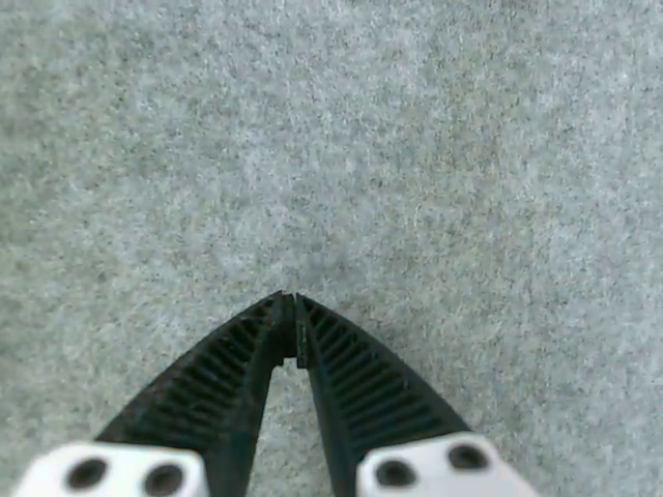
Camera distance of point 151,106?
Seen from the camera, point 151,106 lies at a depth of 5.6 inches.
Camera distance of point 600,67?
Seen from the camera, point 600,67 lies at a depth of 6.8 inches.
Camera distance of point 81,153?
Seen from the camera, point 81,153 lies at a depth of 5.4 inches.
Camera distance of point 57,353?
Seen from the camera, point 57,353 lies at a depth of 5.5 inches.
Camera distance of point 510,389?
Seen from the camera, point 510,389 lies at a depth of 6.8 inches.
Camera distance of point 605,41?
Seen from the camera, point 605,41 lies at a depth of 6.8 inches.
